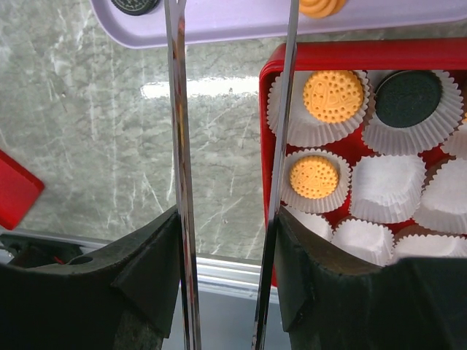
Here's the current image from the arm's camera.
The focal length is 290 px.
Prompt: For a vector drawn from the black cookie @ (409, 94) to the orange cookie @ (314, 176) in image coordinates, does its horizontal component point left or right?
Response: Left.

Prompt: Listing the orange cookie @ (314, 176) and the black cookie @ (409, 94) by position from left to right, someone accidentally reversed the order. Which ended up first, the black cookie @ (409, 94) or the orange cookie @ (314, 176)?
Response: The black cookie.

